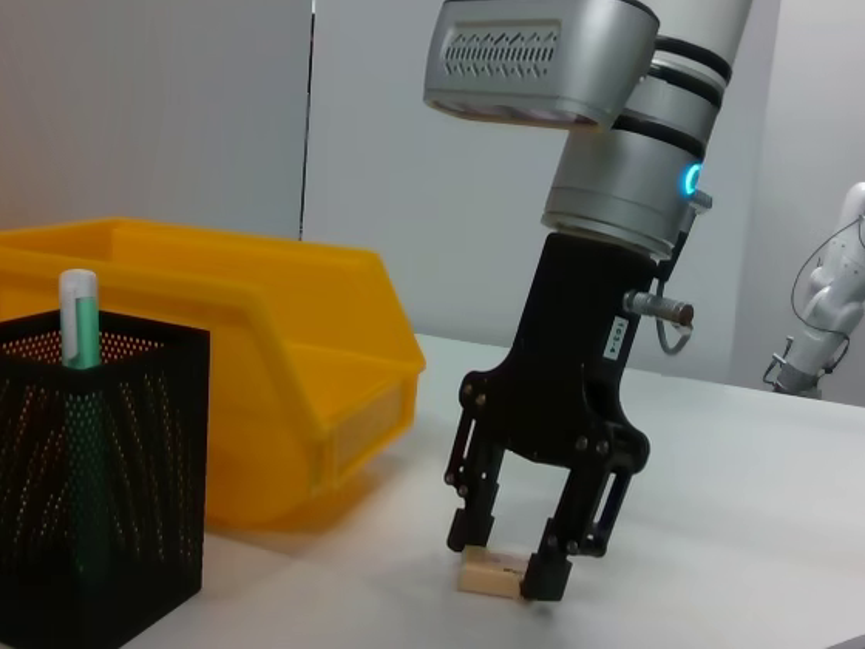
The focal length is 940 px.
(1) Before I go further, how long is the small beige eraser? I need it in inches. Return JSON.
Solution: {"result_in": 1.1}
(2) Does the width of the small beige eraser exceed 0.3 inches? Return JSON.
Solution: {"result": true}
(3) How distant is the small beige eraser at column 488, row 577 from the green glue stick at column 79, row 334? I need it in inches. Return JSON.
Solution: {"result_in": 7.8}
